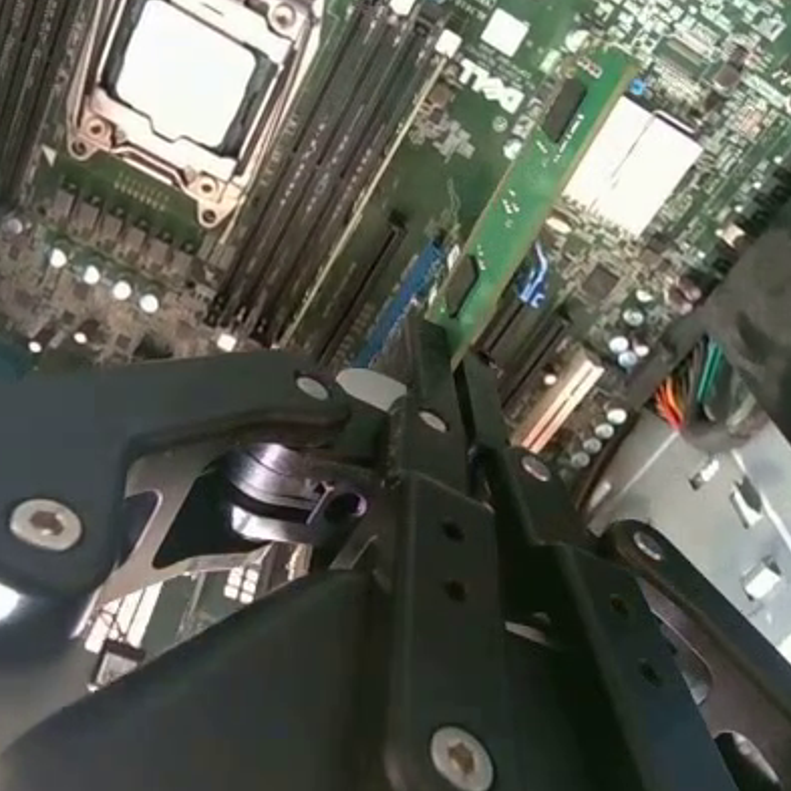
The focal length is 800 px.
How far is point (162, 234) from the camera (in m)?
0.329
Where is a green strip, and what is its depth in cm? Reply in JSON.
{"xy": [516, 214], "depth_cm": 16.3}
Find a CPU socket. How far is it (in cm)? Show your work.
Pixel: (198, 49)
Opposite edges: (85, 48), (289, 110)
Size in pixels = √((289 - 85)² + (110 - 48)²) = 213 px
Actual size ≈ 7.7 cm
Depth = focal length · actual size / size in pixels = 800 · 7.7 / 213 = 28.9 cm
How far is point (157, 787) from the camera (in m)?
0.060
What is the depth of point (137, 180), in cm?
31.9
